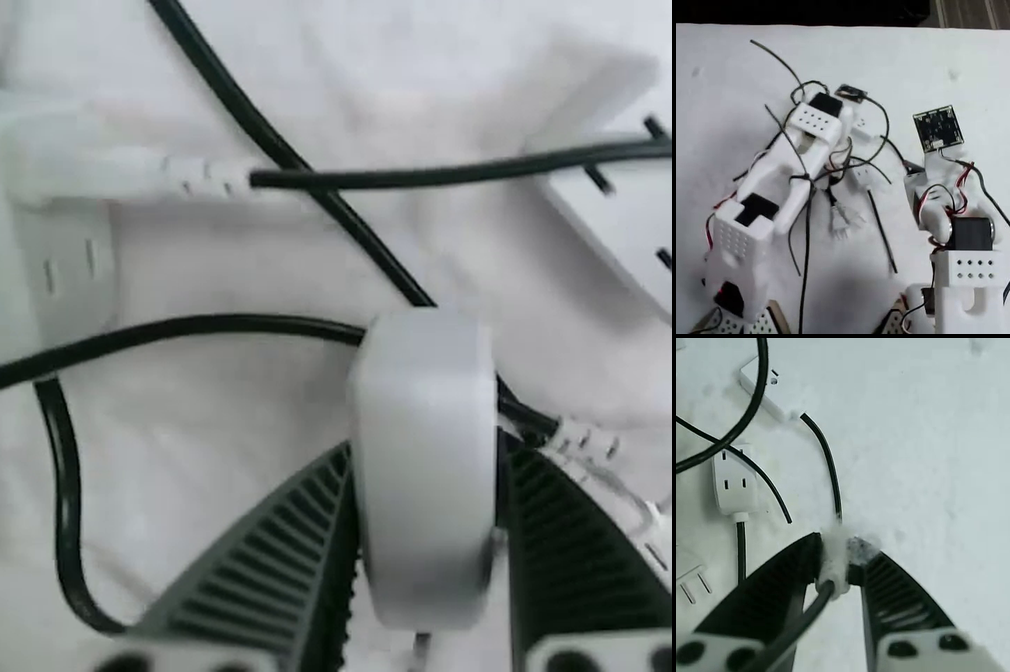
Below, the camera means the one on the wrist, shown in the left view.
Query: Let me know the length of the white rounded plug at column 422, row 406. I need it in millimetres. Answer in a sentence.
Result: The overall length of the white rounded plug at column 422, row 406 works out to 59 mm.
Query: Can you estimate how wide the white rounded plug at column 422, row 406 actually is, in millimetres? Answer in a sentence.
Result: The physical width of the white rounded plug at column 422, row 406 comes out to 23 mm.
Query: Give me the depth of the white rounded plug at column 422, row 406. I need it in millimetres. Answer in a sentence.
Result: Relative to the camera, the white rounded plug at column 422, row 406 sits at a depth of 98 mm.
